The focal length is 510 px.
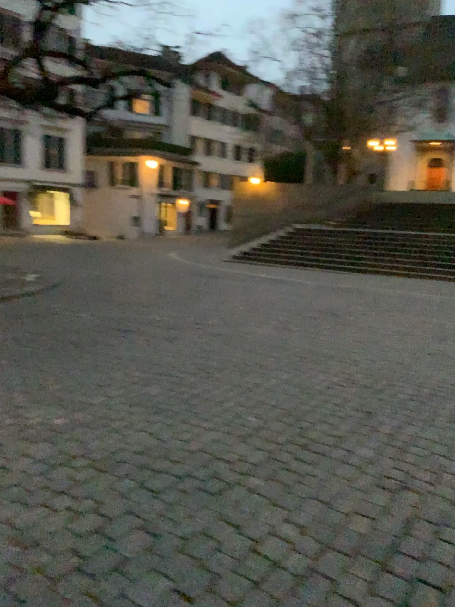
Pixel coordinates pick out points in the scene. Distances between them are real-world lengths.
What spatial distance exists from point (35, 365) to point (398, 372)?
134 inches

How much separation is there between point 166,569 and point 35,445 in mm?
1375

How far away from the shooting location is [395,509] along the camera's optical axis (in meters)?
2.47

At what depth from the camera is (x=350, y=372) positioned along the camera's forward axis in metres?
4.80

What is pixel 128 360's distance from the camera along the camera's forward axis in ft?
16.2

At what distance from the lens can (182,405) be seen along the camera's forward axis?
382 cm

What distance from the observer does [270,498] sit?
2537 millimetres

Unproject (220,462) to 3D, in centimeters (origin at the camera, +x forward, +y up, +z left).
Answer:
(290, -95, 4)

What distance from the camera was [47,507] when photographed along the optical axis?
7.79 feet

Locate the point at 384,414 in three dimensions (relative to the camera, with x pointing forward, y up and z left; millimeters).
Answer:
(3752, -875, -1166)

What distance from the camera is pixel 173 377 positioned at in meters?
4.51

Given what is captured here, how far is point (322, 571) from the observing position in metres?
2.01

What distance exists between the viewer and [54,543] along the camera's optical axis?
6.96ft

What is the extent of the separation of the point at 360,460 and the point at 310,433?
1.45 ft

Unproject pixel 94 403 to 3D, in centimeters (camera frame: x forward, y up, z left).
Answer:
(377, -79, 98)

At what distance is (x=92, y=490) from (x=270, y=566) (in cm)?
99

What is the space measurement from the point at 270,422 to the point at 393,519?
127cm
